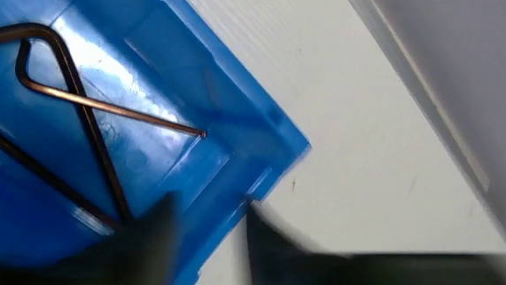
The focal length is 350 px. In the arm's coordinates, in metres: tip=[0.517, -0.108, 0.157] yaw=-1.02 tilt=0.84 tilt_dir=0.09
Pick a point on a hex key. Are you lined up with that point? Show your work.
Hex key: at (26, 81)
Spot straight below the gripper: (133, 156)
Gap right in the picture: about -0.071 m
Gap up in the picture: about 0.056 m
Picture right, in the arm's axes = (cos(yaw), sin(yaw)) = (cos(-1.02), sin(-1.02)) = (0.523, -0.852)
Picture up, in the arm's axes = (-sin(yaw), cos(yaw)) = (0.852, 0.523)
Move = gap right * picture right + gap up * picture up = -0.071 * (0.523, -0.852) + 0.056 * (0.852, 0.523) = (0.011, 0.090) m
Target = tip + move = (0.517, -0.108) + (0.011, 0.090) = (0.528, -0.018) m
Length of the move = sqrt(0.011^2 + 0.090^2) = 0.091 m
Lined up (within 0.02 m)? 0.091 >= 0.02, so no
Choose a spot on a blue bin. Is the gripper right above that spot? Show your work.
Blue bin: at (148, 57)
Spot straight below the gripper: (133, 156)
Gap right in the picture: about 0.009 m
Gap up in the picture: about 0.074 m
Picture right, in the arm's axes = (cos(yaw), sin(yaw)) = (cos(-1.02), sin(-1.02)) = (0.523, -0.852)
Picture up, in the arm's axes = (-sin(yaw), cos(yaw)) = (0.852, 0.523)
Move = gap right * picture right + gap up * picture up = 0.009 * (0.523, -0.852) + 0.074 * (0.852, 0.523) = (0.068, 0.031) m
Target = tip + move = (0.517, -0.108) + (0.068, 0.031) = (0.585, -0.077) m
Length of the move = sqrt(0.068^2 + 0.031^2) = 0.075 m
Lined up (within 0.02 m)? 0.075 >= 0.02, so no
